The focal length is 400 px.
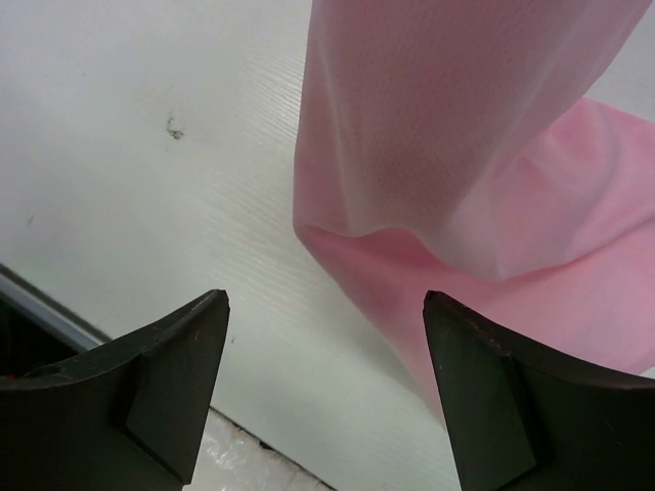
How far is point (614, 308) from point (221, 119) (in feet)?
0.901

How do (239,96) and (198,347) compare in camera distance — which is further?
(239,96)

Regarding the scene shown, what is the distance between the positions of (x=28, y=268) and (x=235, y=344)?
0.153 metres

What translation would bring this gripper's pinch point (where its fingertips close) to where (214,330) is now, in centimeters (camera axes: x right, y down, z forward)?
(-3.6, 0.8, -1.6)

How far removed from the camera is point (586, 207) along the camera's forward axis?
0.795ft

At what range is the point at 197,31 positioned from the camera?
28.1 centimetres

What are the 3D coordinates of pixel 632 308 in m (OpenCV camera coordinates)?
(0.185, 0.039, 0.238)

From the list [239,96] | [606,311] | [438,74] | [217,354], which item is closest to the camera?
[438,74]

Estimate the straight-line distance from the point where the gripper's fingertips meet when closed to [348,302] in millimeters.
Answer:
105

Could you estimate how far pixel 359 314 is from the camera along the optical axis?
9.84 inches

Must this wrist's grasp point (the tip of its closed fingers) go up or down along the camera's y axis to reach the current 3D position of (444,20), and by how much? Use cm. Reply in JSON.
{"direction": "up", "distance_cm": 7.5}

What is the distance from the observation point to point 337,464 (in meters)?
0.241

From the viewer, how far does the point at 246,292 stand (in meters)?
0.257

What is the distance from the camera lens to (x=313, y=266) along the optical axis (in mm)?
256

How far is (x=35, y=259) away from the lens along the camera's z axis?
0.888 feet

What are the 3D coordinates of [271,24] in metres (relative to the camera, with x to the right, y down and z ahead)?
(-0.036, -0.152, 0.277)

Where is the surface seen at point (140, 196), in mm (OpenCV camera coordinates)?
(-123, -32, 270)

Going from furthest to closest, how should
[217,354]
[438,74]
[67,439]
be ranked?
1. [217,354]
2. [438,74]
3. [67,439]

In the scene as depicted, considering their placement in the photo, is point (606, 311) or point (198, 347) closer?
point (198, 347)

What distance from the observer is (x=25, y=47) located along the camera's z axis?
290 mm

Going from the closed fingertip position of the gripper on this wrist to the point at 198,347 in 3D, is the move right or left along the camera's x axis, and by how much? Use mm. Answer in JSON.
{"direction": "left", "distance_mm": 37}

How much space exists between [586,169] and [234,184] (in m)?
0.222

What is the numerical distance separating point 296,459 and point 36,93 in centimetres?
30.7

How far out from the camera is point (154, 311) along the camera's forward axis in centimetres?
26.0

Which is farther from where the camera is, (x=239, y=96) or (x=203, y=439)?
(x=239, y=96)

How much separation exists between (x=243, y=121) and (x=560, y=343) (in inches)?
9.55

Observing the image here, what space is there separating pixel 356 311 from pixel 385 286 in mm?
24
